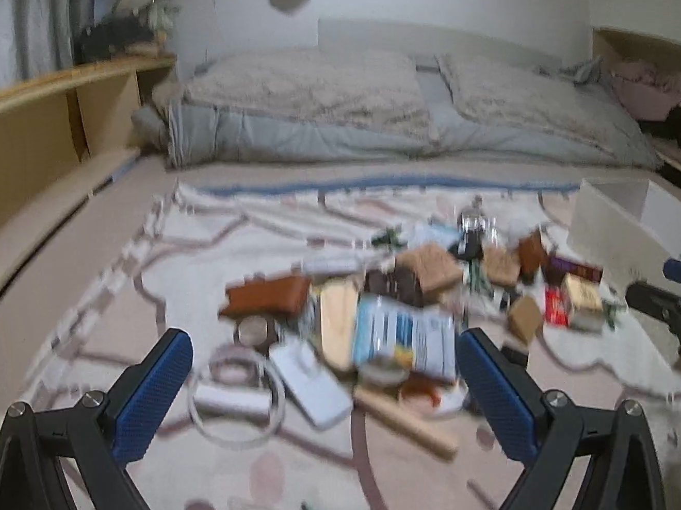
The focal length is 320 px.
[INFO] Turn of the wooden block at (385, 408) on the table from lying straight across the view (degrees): 40
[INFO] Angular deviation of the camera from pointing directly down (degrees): 54
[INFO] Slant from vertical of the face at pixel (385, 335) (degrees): 78
